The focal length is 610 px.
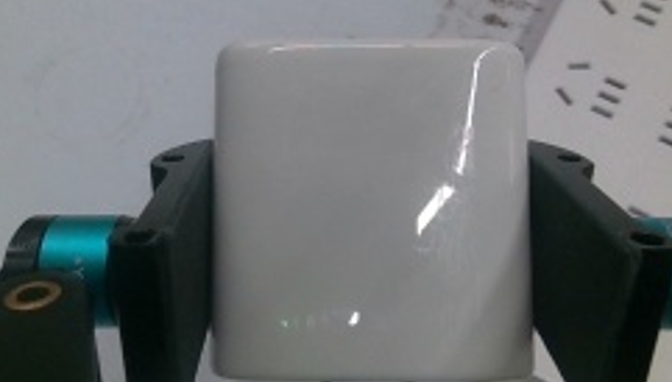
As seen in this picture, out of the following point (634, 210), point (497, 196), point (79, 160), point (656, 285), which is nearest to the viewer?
point (656, 285)

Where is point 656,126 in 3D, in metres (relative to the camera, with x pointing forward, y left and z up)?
(0.218, -0.113, 0.023)

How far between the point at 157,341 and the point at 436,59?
2.35 inches

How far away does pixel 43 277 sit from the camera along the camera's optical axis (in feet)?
0.241

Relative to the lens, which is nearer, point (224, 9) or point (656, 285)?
point (656, 285)

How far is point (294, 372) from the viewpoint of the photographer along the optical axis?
0.093 metres

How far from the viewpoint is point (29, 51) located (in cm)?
27.5

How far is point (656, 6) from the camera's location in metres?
0.231

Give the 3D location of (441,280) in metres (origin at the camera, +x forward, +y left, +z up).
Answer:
(0.094, -0.016, -0.014)

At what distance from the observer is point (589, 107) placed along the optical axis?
22.2cm

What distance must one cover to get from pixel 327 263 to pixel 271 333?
0.014 metres

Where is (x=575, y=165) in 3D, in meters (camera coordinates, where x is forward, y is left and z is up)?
(0.099, -0.039, 0.004)

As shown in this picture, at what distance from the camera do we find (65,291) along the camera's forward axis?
71 mm

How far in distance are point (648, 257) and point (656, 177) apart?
15.8 centimetres

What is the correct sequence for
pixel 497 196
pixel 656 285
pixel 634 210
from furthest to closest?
1. pixel 634 210
2. pixel 497 196
3. pixel 656 285

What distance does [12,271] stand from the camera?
8.0 cm

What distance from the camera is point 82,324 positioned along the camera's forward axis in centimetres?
6.5

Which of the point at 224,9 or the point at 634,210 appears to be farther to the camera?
the point at 224,9

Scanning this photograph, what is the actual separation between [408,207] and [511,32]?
193 millimetres

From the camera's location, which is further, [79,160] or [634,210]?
[79,160]

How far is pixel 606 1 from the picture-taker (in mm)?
233
